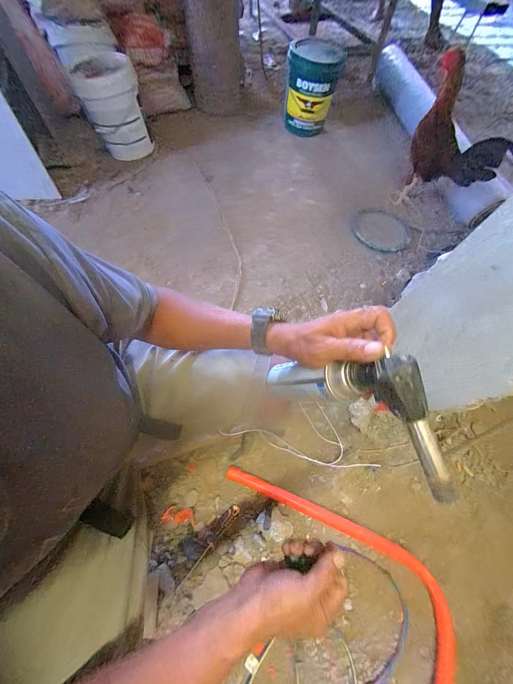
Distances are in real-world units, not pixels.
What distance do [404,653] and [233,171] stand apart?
6.410ft

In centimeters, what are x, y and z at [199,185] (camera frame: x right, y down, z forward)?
(-30.6, -84.3, 129.9)

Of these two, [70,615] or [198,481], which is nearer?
[70,615]

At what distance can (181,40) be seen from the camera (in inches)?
53.70

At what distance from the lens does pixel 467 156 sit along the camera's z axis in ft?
3.525

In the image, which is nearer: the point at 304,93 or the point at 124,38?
the point at 304,93

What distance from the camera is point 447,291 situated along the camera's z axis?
1.385 ft

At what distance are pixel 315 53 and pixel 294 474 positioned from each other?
6.352 ft

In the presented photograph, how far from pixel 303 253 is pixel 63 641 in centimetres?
120.0

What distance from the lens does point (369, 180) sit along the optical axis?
4.442 ft

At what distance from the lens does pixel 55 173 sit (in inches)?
48.54

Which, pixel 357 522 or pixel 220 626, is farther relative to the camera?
pixel 357 522

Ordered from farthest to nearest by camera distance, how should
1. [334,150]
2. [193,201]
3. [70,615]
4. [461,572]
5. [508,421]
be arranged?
[334,150] → [193,201] → [508,421] → [461,572] → [70,615]

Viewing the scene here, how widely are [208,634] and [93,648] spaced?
0.540ft

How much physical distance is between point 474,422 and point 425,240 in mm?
888

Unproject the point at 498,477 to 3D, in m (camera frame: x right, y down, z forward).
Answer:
(0.754, 0.422, 0.748)

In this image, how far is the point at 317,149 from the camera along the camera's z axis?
1.428 metres

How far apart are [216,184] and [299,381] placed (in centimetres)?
137.7

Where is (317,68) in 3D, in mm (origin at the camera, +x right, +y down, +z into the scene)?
(309, -1398, 1239)

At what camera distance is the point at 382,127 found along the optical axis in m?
1.431

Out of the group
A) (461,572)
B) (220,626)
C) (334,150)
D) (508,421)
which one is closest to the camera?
(220,626)

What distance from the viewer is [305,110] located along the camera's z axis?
1391 millimetres

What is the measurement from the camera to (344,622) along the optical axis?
1.973ft
